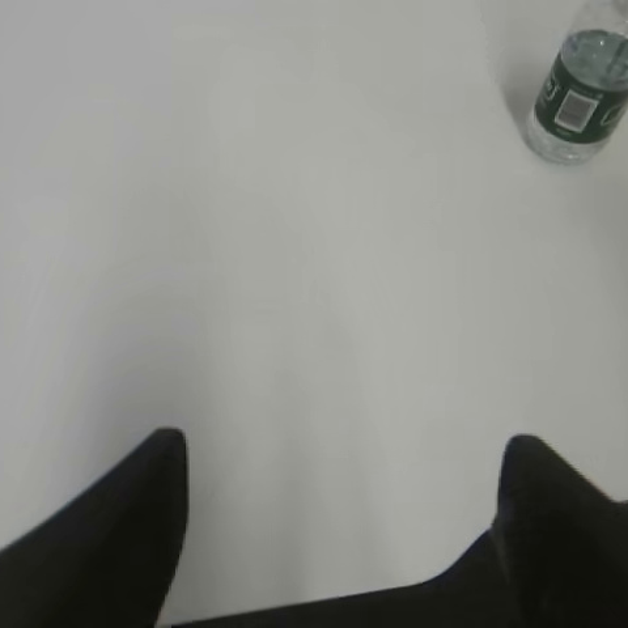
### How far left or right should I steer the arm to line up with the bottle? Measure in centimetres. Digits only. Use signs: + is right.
15.6

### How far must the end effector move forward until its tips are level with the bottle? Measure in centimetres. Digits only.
33.7

